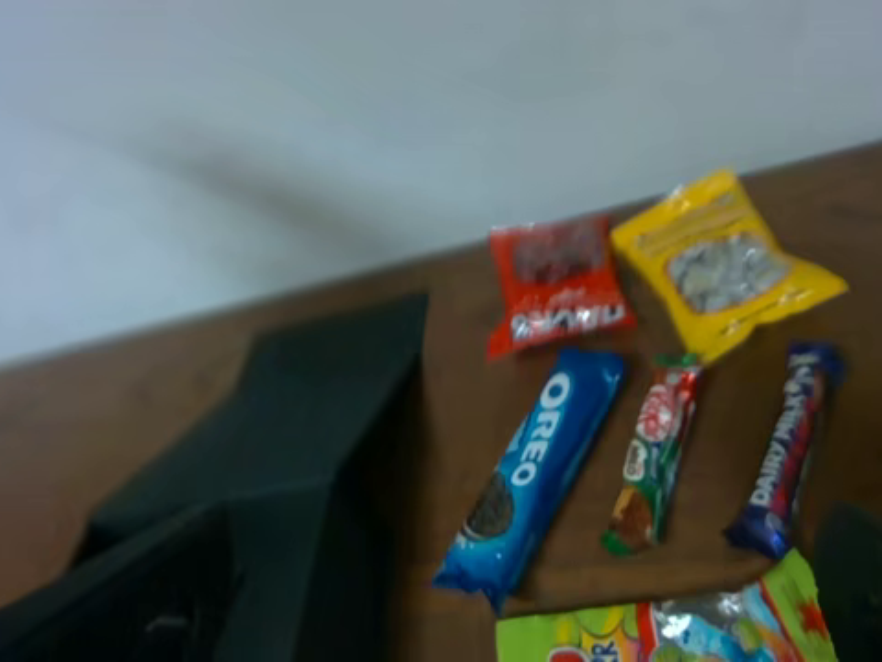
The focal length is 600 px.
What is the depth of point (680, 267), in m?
0.449
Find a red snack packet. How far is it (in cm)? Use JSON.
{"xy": [554, 260], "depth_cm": 49.3}
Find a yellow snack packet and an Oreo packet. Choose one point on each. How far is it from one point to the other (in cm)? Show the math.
Yellow snack packet: at (697, 241), depth ≈ 46.1 cm
Oreo packet: at (530, 480), depth ≈ 36.0 cm
Difference across the image ≈ 20.7 cm
Depth difference = 46.1 - 36.0 = 10.1 cm
Distance = √(difference across the image² + depth difference²) = √(20.7² + 10.1²) = 23.0 cm
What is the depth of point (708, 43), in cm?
47.7
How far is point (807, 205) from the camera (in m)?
0.485
